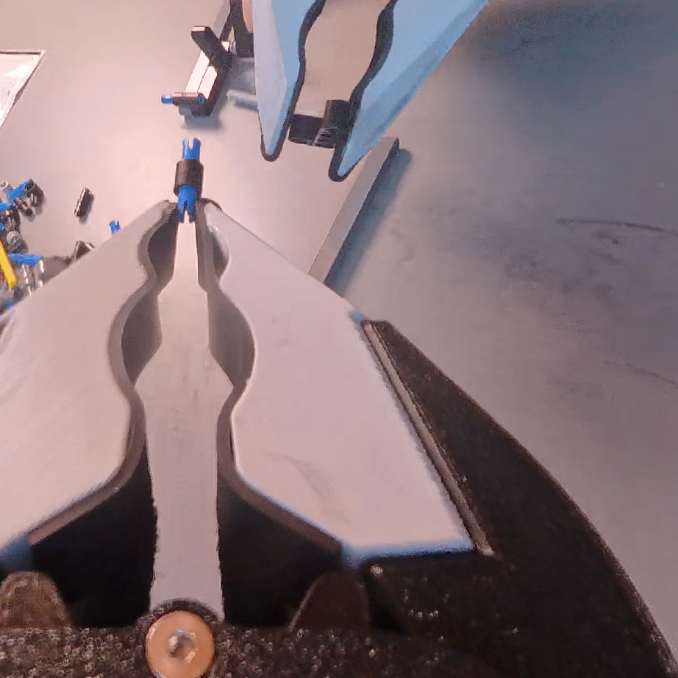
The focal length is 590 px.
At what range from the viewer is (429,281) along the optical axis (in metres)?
0.23

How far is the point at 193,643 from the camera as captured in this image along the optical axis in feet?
0.18

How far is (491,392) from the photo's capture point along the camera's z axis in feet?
0.67

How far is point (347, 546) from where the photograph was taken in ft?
0.23

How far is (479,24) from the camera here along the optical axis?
0.28 meters

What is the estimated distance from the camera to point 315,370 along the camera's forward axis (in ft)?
0.30
